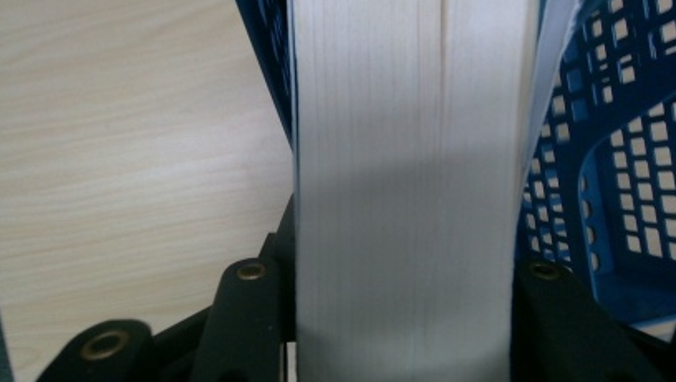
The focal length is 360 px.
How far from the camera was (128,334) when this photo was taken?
0.210ft

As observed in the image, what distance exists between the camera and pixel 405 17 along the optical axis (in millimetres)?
66

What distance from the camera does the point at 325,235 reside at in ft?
0.230

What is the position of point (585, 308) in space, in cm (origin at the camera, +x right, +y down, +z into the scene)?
(4.6, 2.2, 6.5)

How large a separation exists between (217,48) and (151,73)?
5.7 cm

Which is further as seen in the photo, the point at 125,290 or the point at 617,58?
the point at 125,290

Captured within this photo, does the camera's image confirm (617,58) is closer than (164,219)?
Yes

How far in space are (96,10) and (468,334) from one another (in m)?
0.356

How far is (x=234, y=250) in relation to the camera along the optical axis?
302mm

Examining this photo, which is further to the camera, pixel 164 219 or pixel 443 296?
pixel 164 219

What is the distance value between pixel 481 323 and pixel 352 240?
0.031m

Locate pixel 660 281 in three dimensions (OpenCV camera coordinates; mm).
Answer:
(245, 69, 268)

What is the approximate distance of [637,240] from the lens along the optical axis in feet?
0.933

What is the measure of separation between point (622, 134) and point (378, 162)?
11.94 inches

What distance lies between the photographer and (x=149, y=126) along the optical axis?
0.295 meters

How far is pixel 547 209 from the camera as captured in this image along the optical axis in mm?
258

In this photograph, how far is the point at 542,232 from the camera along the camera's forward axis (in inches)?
10.60

